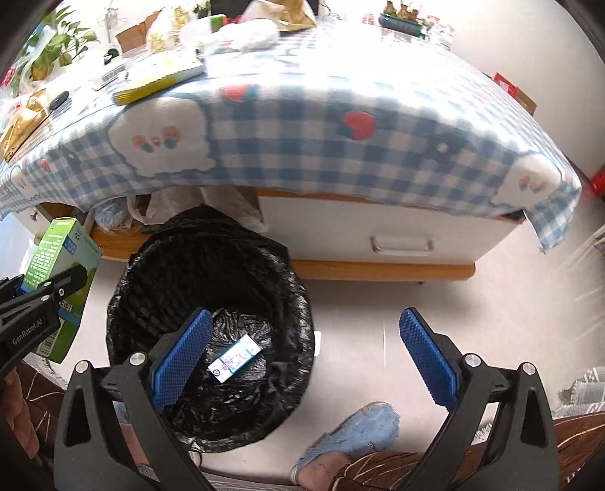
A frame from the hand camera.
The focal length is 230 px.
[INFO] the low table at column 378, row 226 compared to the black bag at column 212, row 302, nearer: low table
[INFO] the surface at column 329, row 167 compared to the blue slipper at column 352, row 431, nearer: surface at column 329, row 167
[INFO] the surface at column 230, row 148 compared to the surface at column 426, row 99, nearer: surface at column 426, row 99
